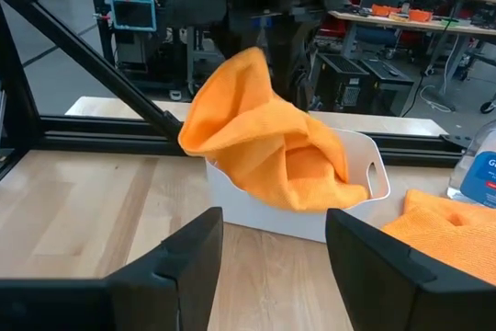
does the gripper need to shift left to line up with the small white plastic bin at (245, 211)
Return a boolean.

True

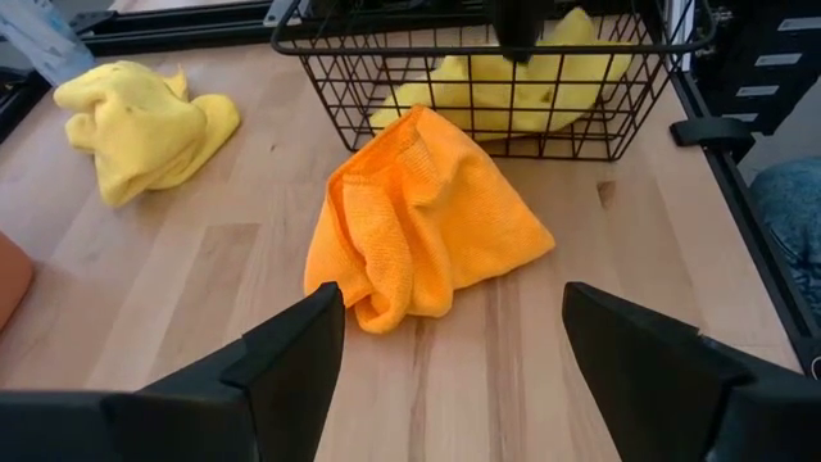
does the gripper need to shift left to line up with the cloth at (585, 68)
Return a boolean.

False

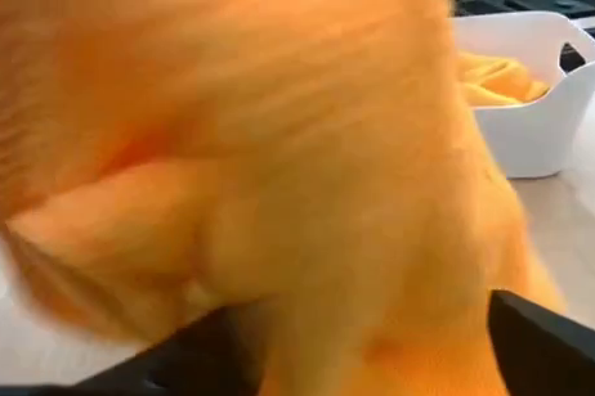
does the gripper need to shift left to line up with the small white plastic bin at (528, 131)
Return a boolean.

False

